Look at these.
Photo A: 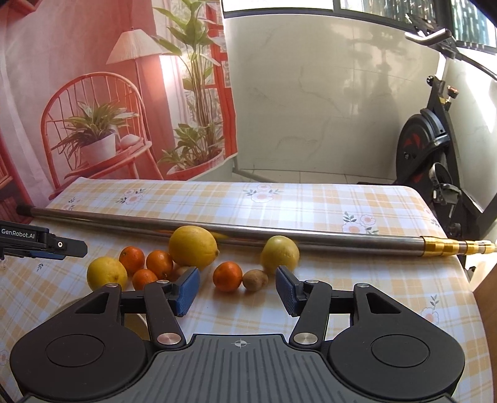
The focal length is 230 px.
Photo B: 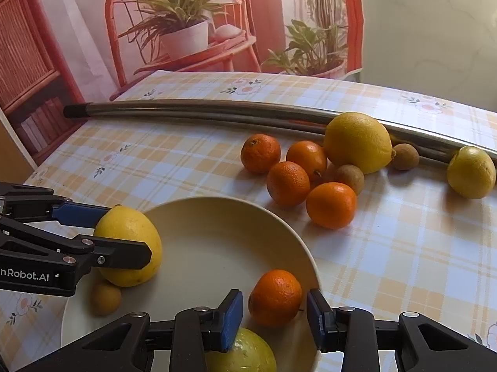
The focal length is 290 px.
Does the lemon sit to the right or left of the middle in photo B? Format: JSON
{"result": "right"}
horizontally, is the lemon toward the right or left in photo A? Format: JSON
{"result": "left"}
